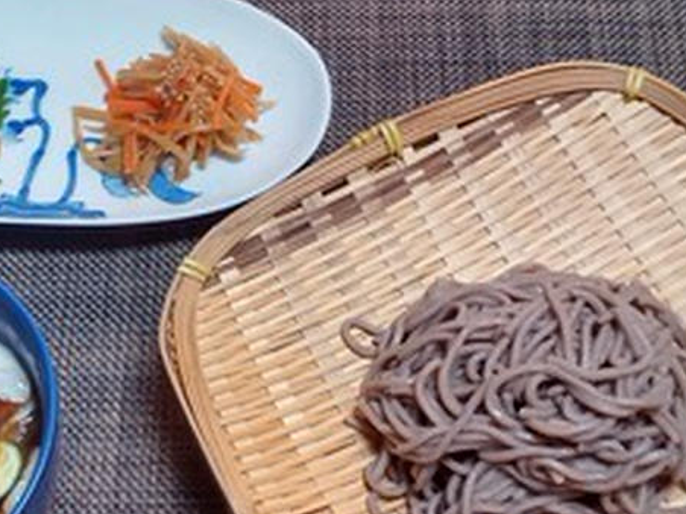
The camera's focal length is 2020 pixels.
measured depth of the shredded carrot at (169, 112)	33.3 inches
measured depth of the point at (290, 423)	30.4 inches
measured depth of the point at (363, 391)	30.6 inches
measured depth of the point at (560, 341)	30.5 inches
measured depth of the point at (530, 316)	30.5 inches
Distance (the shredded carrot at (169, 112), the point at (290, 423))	6.1 inches
